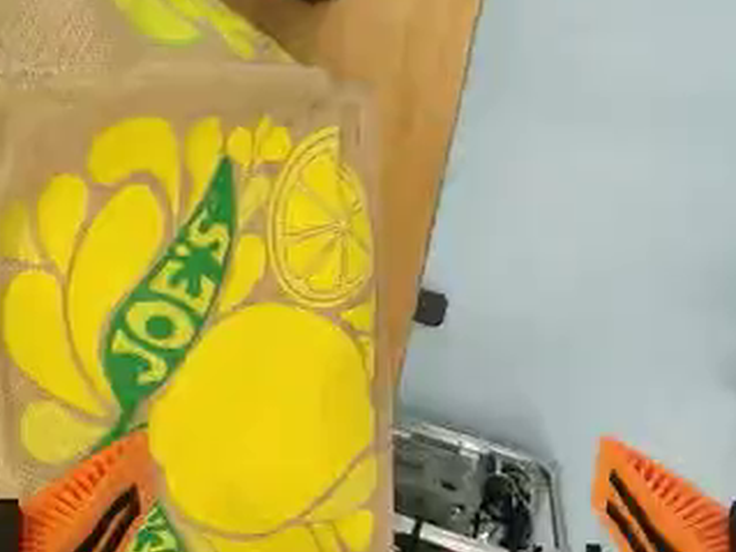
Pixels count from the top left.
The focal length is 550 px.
bag pixel = [273, 419]
measured depth of the spot at [441, 24] (cm) = 41.3
